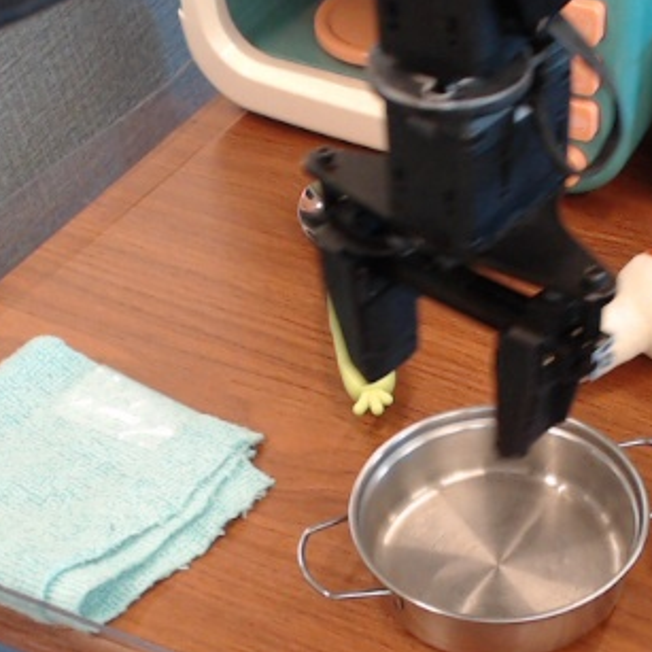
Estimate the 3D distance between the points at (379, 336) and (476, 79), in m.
0.106
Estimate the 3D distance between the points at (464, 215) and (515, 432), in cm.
6.5
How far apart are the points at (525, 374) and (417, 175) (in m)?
0.058
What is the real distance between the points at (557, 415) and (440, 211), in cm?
7.7
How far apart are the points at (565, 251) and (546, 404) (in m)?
0.054
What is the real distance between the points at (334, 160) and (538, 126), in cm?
6.4
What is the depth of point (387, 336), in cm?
39.1
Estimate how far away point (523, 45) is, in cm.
31.3
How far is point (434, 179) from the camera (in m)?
0.323
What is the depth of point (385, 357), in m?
0.395
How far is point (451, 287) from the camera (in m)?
0.354
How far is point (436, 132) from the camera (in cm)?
31.2
